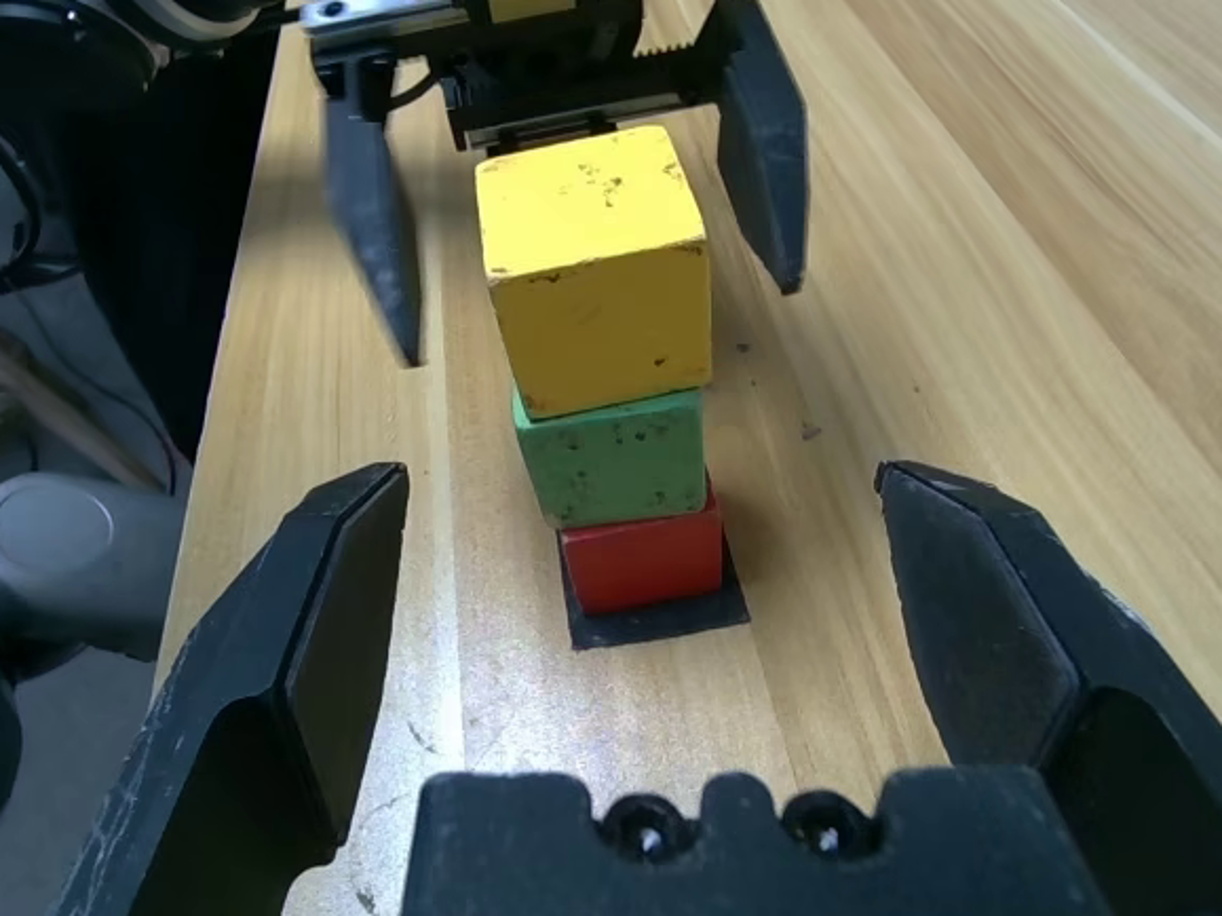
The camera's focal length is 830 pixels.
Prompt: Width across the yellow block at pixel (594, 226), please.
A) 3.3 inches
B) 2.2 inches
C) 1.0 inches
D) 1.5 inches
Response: D

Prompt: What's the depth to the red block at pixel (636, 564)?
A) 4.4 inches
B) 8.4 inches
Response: B

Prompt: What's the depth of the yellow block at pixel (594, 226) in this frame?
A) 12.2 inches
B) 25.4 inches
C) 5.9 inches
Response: C

